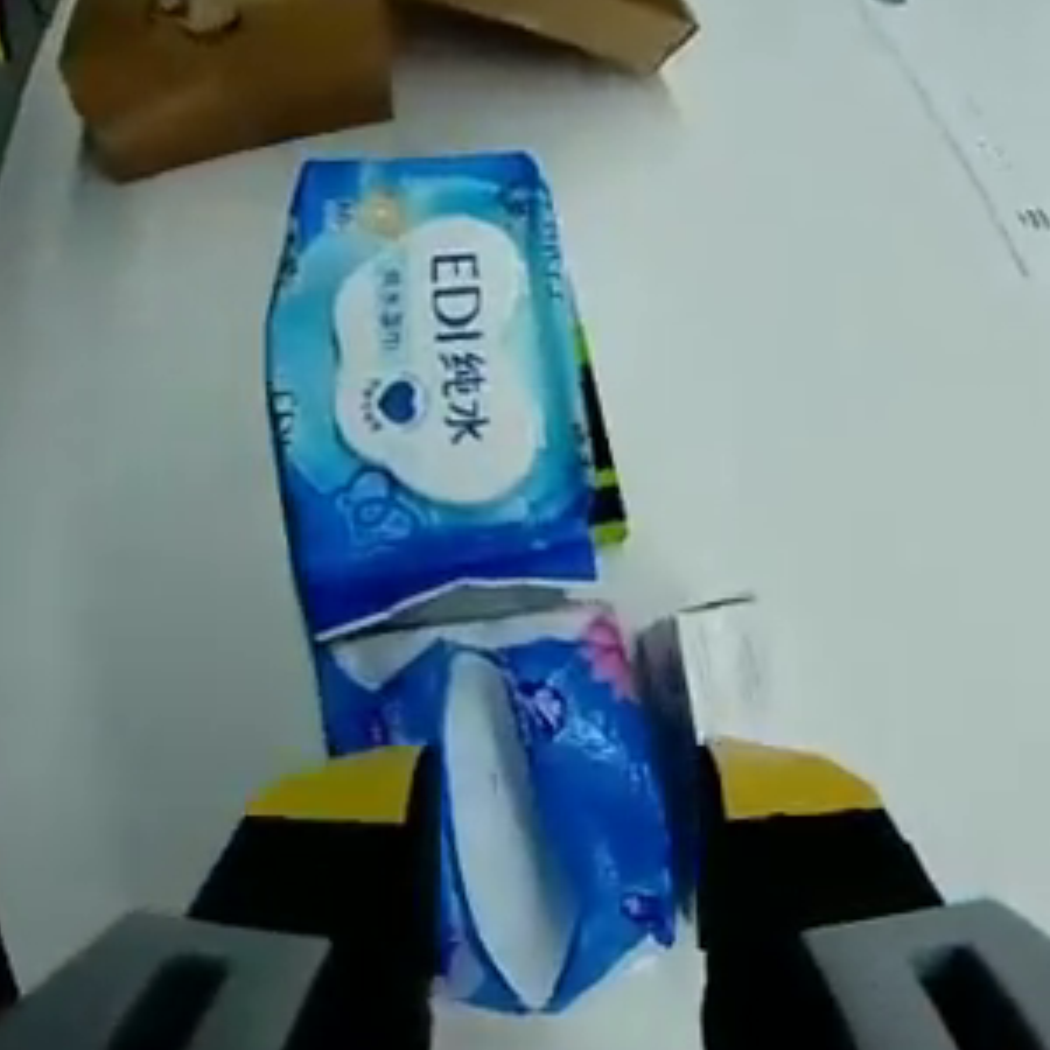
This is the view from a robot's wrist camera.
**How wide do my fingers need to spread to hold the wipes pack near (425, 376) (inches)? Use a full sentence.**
A grasp on the wipes pack near (425, 376) requires a jaw opening of about 4.5 in.

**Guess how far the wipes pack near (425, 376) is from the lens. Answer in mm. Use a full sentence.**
In this image, the depth of the wipes pack near (425, 376) is roughly 260 mm.

